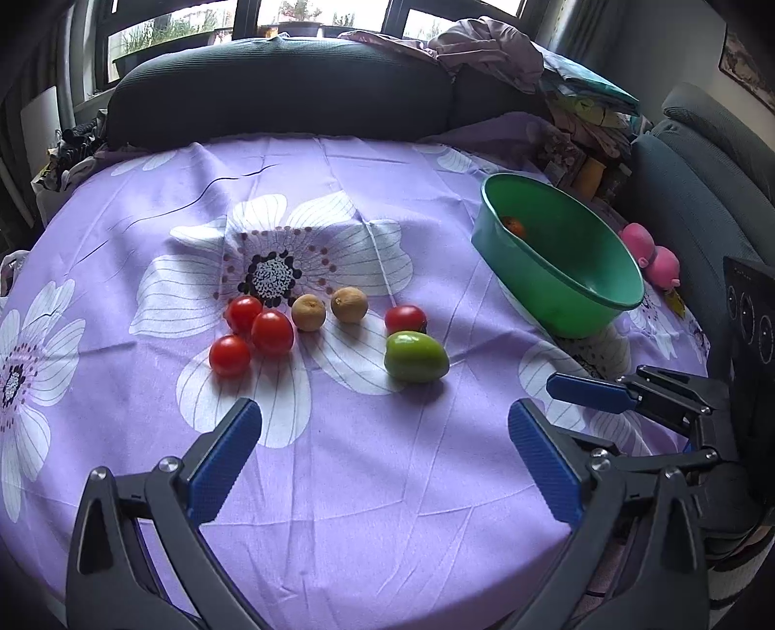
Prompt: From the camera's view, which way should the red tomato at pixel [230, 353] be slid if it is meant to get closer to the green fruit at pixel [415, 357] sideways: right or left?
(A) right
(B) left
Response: (A)

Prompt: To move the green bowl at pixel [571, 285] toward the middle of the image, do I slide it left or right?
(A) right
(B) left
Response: (B)

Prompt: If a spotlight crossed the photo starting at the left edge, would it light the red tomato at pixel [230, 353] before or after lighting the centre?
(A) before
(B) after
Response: (A)

